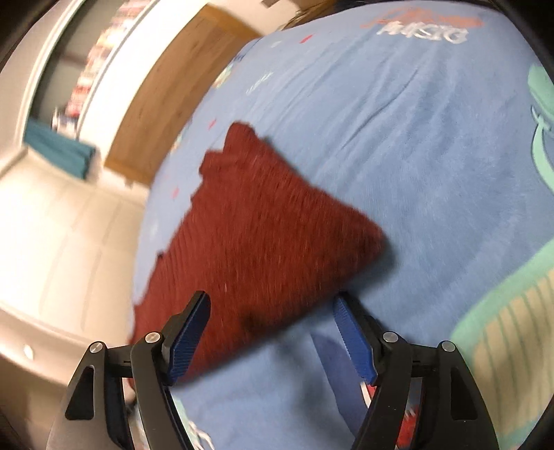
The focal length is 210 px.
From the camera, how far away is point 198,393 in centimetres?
16.2

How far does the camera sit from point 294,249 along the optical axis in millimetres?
115

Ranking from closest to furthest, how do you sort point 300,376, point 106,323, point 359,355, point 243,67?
point 359,355
point 300,376
point 243,67
point 106,323

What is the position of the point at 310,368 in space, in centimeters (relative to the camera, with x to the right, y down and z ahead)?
(2.1, 7.2, 9.9)

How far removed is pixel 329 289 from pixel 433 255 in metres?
0.055

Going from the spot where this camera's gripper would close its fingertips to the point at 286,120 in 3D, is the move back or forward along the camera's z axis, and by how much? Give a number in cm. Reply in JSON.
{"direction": "forward", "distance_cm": 7.0}

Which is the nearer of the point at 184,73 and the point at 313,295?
the point at 313,295

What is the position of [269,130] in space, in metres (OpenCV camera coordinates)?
(-0.002, -0.120, 0.219)

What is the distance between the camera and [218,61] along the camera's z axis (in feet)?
3.346

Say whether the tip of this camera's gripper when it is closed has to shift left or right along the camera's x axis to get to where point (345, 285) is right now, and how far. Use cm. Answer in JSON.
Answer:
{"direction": "right", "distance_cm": 3.7}

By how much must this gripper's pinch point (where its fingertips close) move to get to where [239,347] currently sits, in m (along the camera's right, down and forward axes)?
(-0.024, 0.043, 0.008)

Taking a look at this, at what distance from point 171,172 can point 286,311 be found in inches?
25.99

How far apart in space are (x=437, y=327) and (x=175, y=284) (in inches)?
8.98

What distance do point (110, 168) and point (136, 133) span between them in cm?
34.8

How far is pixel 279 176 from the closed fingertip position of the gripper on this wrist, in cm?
8.1

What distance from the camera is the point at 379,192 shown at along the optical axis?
0.339ft

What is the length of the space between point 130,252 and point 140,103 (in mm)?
1002

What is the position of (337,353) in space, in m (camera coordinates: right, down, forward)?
(0.034, 0.059, 0.092)

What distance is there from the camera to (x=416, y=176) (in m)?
0.089

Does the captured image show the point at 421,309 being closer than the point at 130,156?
Yes

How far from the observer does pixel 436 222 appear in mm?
76

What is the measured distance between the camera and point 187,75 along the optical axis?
1021mm

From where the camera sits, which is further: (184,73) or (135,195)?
(135,195)

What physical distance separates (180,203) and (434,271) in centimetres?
40.4

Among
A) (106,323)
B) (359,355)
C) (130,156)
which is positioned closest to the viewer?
(359,355)

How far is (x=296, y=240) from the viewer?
4.56 inches

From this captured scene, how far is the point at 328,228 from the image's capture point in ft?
0.346
